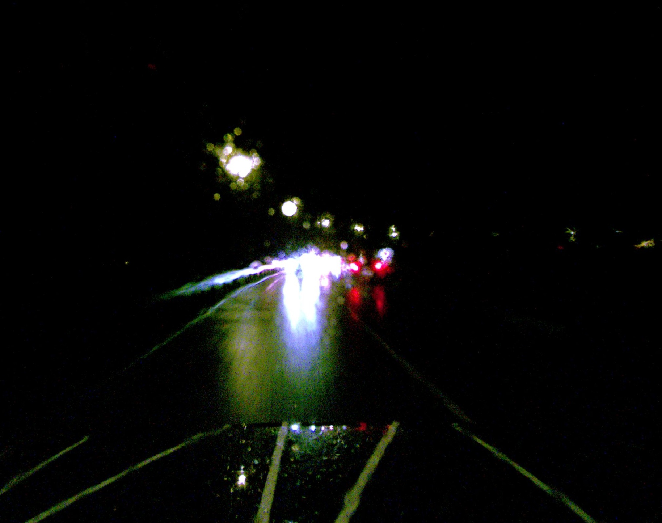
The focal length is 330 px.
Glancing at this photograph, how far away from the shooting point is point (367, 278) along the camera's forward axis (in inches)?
640

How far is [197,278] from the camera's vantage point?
2572 cm

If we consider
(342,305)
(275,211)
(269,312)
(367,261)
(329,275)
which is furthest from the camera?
(275,211)

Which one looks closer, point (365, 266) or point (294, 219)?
point (365, 266)

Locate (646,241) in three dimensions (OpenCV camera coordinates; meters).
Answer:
(13.99, -0.89, 16.81)

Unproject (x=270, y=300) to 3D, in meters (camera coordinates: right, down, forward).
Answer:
(-2.18, 1.44, 11.84)

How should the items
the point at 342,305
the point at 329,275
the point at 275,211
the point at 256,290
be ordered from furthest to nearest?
the point at 275,211 > the point at 329,275 > the point at 256,290 > the point at 342,305

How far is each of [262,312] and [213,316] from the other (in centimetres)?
140

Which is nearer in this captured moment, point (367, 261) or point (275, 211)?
point (367, 261)

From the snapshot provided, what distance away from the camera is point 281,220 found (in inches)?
1685

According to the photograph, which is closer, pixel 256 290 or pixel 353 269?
pixel 256 290

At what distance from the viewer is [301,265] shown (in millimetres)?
27936

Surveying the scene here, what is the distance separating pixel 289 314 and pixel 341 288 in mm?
7083

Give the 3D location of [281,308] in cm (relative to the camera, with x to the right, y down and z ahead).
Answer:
(-150, 143, 991)

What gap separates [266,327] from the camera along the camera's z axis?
745 cm

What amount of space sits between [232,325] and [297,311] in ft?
7.88

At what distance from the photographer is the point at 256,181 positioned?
19.2m

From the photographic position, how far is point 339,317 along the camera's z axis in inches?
341

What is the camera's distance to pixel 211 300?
1148cm

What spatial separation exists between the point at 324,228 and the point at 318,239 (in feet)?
8.72

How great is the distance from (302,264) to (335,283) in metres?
10.3

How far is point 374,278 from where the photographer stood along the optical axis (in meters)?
16.3

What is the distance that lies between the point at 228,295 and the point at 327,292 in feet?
13.3
